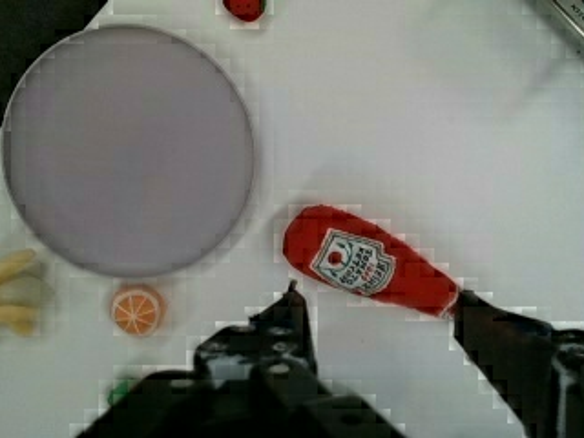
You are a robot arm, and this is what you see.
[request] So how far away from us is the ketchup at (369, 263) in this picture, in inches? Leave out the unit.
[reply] 20.1
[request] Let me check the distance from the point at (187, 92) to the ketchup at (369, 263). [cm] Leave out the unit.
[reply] 22.9
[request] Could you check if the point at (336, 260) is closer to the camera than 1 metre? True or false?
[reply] true
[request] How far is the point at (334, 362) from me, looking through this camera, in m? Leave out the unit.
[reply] 0.553
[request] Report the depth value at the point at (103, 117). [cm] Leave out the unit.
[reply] 50.8
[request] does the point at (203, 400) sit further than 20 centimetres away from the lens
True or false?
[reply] false
